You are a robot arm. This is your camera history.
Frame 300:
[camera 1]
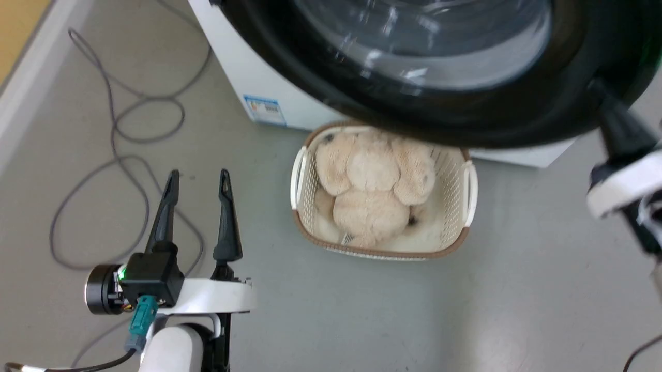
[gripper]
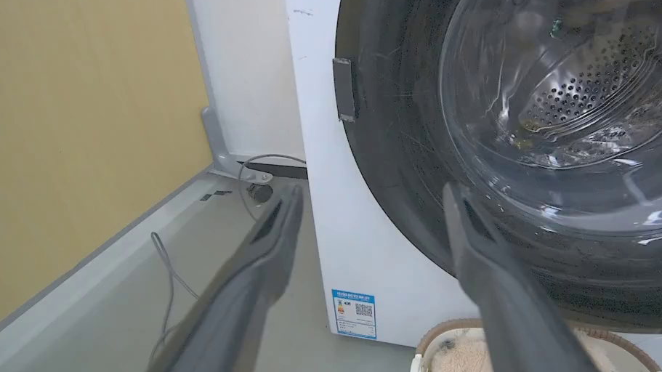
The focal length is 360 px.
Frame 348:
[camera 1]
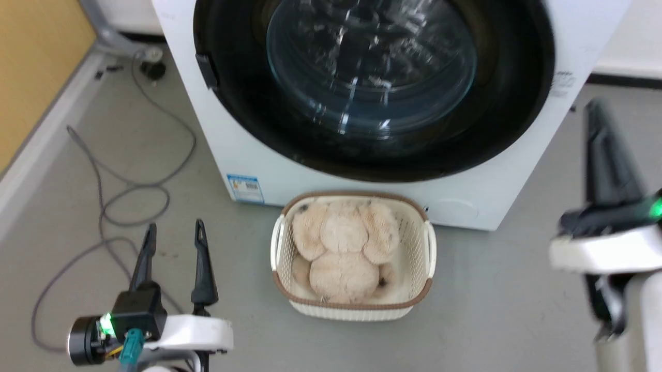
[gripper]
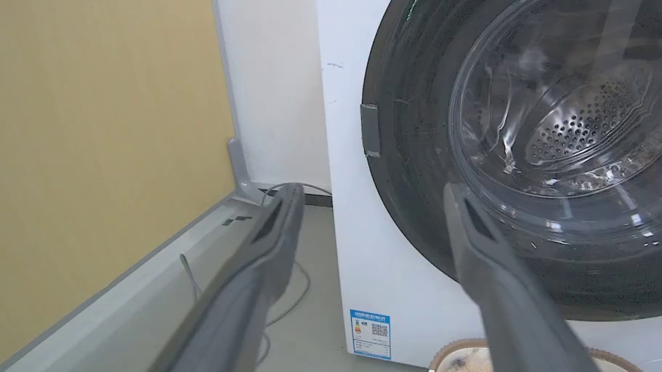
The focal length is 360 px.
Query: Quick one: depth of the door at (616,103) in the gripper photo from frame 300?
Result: 0.344 m.
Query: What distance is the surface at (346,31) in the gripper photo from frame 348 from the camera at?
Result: 0.393 m.
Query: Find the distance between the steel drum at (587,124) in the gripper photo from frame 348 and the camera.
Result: 0.393 m.
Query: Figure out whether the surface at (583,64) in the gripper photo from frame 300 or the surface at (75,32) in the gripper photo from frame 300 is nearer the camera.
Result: The surface at (583,64) in the gripper photo from frame 300.
